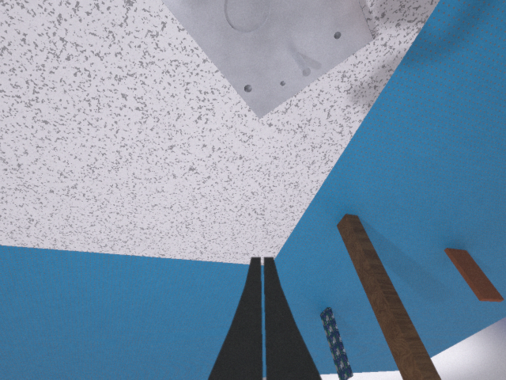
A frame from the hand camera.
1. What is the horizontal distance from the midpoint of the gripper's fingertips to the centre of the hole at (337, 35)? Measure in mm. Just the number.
103
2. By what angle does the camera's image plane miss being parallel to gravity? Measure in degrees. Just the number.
46
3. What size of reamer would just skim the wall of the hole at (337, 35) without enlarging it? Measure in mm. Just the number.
6
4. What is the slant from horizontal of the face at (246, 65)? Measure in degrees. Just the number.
0
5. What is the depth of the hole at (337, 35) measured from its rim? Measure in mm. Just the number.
9
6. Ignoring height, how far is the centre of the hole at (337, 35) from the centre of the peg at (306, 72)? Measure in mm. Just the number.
39
